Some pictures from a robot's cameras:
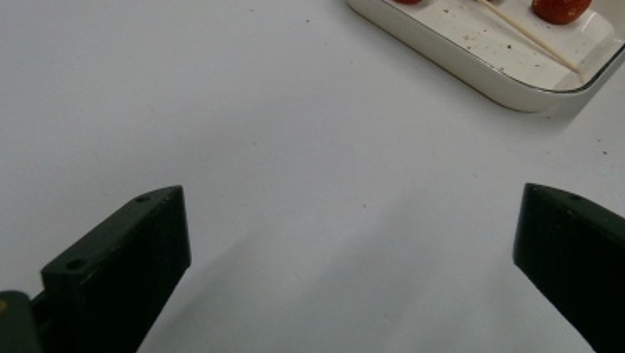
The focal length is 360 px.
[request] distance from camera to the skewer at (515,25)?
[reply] It's roughly 21.3 cm from the lens.
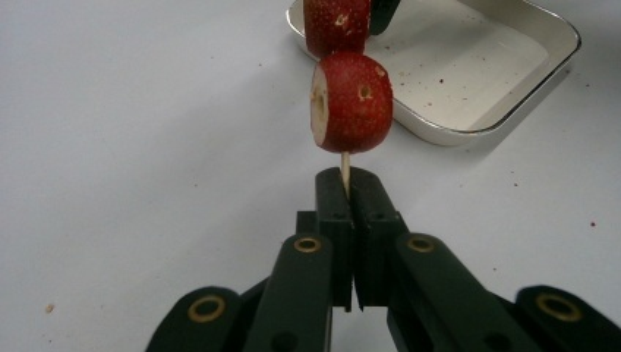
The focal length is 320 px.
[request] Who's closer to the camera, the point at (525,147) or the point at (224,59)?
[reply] The point at (525,147), I think.
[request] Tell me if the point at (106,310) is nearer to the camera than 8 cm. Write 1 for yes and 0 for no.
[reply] 0
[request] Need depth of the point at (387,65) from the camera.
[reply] Approximately 20.3 cm.
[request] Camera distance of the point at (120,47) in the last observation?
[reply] I'd estimate 20.9 cm.
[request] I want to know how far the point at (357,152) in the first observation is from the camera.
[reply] The depth is 15.0 cm.
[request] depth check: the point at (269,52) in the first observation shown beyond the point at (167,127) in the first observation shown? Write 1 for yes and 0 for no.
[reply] 1
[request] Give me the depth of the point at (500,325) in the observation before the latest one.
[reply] 11.5 cm or so.
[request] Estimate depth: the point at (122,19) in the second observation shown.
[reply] I'd say 22.5 cm.
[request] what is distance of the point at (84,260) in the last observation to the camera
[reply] Maybe 13.3 cm.
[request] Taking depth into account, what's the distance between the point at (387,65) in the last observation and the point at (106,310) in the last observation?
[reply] ~19.5 cm
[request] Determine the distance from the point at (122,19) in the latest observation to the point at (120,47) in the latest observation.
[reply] That's roughly 3.3 cm.
